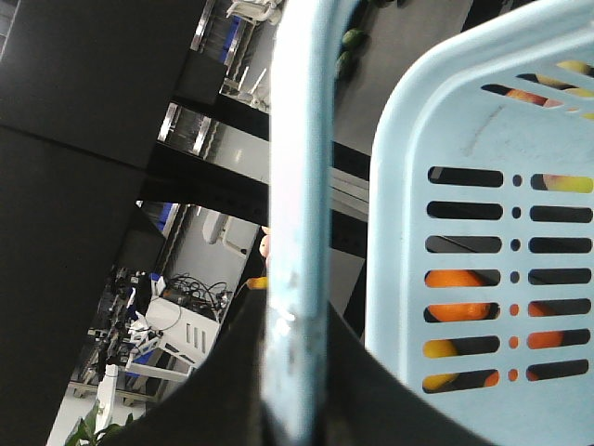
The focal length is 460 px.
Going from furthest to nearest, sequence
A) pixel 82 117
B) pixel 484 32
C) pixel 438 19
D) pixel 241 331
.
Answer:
pixel 438 19 → pixel 82 117 → pixel 484 32 → pixel 241 331

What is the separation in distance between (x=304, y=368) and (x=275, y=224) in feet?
0.097

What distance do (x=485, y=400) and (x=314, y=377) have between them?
17.5cm

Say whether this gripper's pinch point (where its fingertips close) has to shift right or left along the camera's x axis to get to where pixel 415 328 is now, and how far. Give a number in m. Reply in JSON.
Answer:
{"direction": "right", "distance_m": 0.060}

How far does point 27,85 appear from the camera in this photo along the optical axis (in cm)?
29.3

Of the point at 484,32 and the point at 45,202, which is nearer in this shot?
the point at 484,32

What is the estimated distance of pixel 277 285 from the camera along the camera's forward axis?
7.9 centimetres

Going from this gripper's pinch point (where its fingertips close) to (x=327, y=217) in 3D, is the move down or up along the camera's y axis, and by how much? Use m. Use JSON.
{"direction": "up", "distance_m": 0.028}

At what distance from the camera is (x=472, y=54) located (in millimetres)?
183

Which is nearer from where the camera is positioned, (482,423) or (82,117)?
(482,423)

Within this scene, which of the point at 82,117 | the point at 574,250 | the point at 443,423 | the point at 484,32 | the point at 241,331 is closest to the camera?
the point at 443,423

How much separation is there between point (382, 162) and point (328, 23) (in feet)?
0.467

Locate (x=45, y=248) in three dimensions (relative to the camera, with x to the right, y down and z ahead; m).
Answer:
(-0.166, 0.031, 0.319)

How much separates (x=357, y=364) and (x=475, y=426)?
16.6 cm

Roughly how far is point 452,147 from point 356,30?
1.339 metres

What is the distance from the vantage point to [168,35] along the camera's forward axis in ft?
1.061

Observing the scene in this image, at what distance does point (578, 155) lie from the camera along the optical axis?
0.245 meters

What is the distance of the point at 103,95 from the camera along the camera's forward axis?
0.314 m

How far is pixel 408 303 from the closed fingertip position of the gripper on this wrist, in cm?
11.5

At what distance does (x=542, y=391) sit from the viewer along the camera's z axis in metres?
0.234

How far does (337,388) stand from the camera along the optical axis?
0.264ft

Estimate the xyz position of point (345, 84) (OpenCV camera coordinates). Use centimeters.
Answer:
(18.6, -38.0, 147.0)

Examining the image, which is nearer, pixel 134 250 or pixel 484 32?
pixel 484 32

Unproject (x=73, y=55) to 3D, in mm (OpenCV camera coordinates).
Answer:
(-139, -96, 301)

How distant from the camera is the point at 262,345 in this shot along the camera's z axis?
89mm

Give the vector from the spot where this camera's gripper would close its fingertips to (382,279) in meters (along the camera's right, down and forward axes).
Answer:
(0.045, 0.006, 0.099)

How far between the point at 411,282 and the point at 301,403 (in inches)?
5.58
